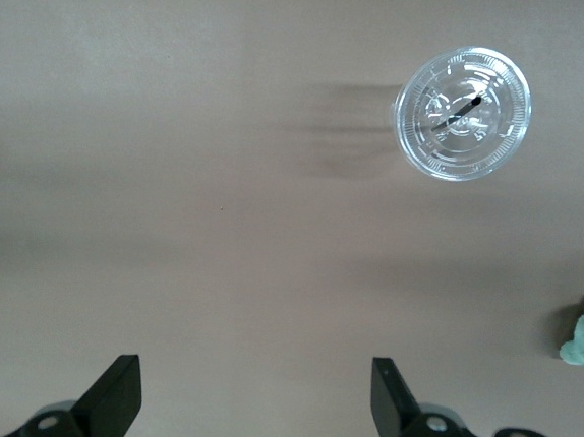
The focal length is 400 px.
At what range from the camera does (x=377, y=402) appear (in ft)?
0.457

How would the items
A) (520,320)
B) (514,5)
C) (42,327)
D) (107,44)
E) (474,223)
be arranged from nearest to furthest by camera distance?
(514,5), (107,44), (474,223), (520,320), (42,327)

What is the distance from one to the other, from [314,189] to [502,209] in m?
0.219

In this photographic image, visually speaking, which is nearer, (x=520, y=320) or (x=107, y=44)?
(x=107, y=44)

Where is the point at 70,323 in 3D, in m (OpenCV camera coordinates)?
(-0.303, 0.144, 0.529)

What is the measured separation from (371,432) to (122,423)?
1.682ft

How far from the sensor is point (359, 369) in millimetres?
527

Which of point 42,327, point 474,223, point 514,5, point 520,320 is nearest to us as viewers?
point 514,5

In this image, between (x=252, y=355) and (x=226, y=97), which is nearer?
(x=226, y=97)

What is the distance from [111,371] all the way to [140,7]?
1.345 ft

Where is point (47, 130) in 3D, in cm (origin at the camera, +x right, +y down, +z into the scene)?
(-28.9, -10.4, 45.8)

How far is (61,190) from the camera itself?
0.478 metres

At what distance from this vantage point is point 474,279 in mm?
484

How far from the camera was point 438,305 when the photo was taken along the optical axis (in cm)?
49.6

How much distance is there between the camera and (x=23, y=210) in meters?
0.488

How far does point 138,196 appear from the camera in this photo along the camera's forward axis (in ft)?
1.559

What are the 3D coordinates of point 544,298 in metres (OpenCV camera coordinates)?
(0.313, 0.099, 0.486)

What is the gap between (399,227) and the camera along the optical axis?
471 millimetres

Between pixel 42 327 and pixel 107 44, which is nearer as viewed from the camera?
pixel 107 44

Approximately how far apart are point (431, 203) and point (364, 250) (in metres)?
0.096

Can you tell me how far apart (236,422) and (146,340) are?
17.7 centimetres

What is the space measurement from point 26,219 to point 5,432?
1.163 feet

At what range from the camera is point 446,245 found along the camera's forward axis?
47.4 cm
